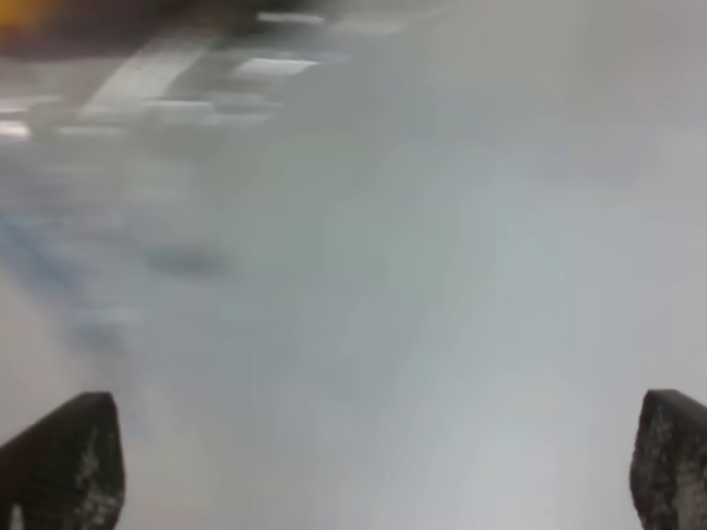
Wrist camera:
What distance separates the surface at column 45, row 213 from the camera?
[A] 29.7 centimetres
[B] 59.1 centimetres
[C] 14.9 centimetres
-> A
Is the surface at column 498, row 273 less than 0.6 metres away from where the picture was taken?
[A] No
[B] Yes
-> B
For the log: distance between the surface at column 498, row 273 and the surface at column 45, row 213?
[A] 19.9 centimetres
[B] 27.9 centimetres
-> A
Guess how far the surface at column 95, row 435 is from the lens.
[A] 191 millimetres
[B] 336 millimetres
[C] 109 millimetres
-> C
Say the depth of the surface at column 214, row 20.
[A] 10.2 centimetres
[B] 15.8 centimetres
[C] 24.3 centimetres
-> C
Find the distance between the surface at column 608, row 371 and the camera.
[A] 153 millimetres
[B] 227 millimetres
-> B
